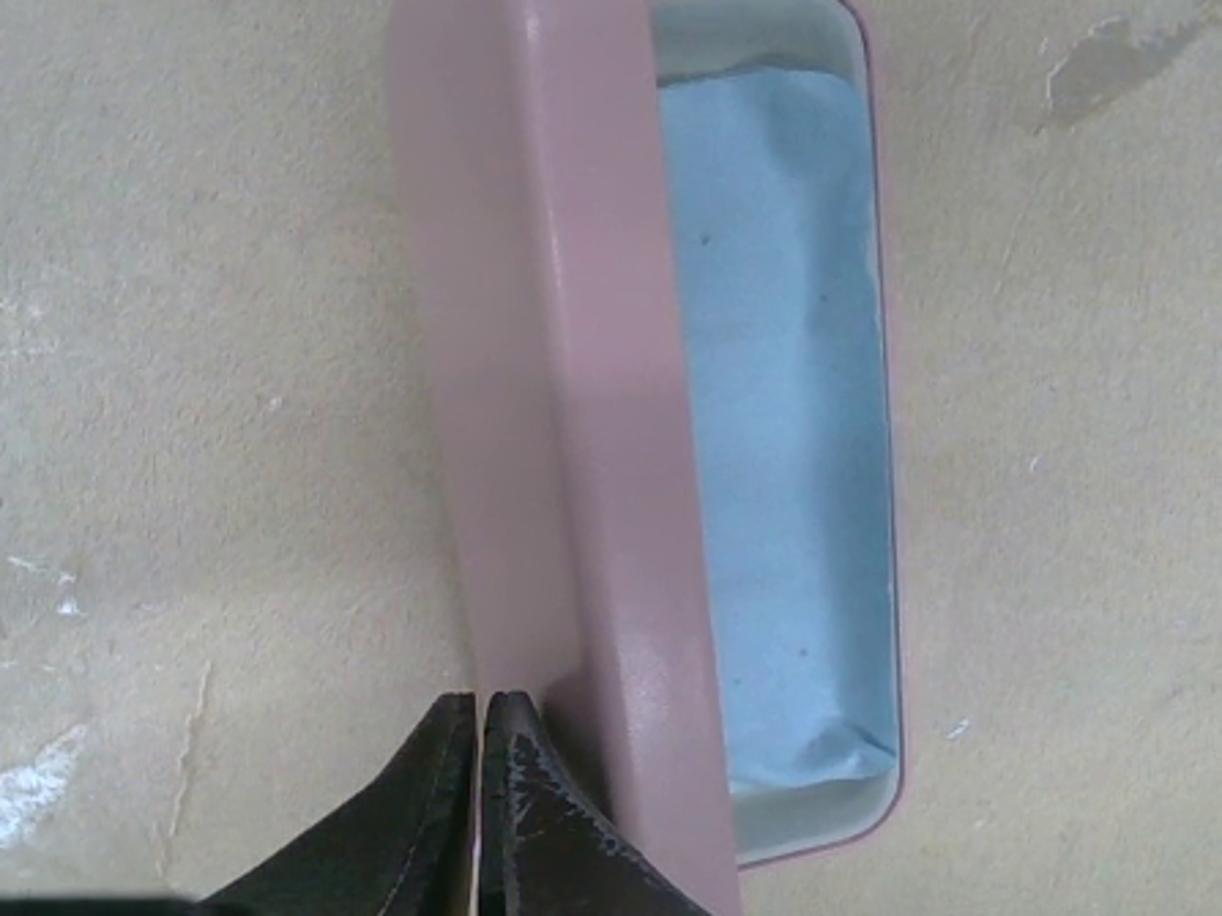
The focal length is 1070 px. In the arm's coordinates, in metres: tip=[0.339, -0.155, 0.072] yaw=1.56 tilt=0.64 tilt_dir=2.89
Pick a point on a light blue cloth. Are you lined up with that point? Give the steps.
Light blue cloth: at (766, 143)
Where the gripper would land if lowered straight down: (441, 606)
Gap right in the picture ≈ 0.056 m
Gap up in the picture ≈ 0.085 m
Picture right, in the arm's axes = (cos(yaw), sin(yaw)) = (cos(1.56), sin(1.56)) = (0.011, 1.000)
Picture up, in the arm's axes = (-sin(yaw), cos(yaw)) = (-1.000, 0.011)
Move = gap right · picture right + gap up · picture up = 0.056 · (0.011, 1.000) + 0.085 · (-1.000, 0.011) = (-0.084, 0.057) m
Target = tip + move = (0.339, -0.155) + (-0.084, 0.057) = (0.255, -0.098) m
Length of the move = √((-0.084)² + 0.057²) = 0.102 m
Lined up (within 0.02 m)? 0.102 ≥ 0.02, so no
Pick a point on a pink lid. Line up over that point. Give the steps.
Pink lid: at (523, 118)
Where the gripper would land if lowered straight down: (441, 606)
Gap right in the picture ≈ 0.000 m
Gap up in the picture ≈ 0.074 m
Picture right, in the arm's axes = (cos(yaw), sin(yaw)) = (cos(1.56), sin(1.56)) = (0.011, 1.000)
Picture up, in the arm's axes = (-sin(yaw), cos(yaw)) = (-1.000, 0.011)
Move = gap right · picture right + gap up · picture up = 0.000 · (0.011, 1.000) + 0.074 · (-1.000, 0.011) = (-0.074, 0.001) m
Target = tip + move = (0.339, -0.155) + (-0.074, 0.001) = (0.265, -0.154) m
Length of the move = √((-0.074)² + 0.001²) = 0.074 m
Lined up before moving (within 0.02 m)? 0.074 ≥ 0.02, so no
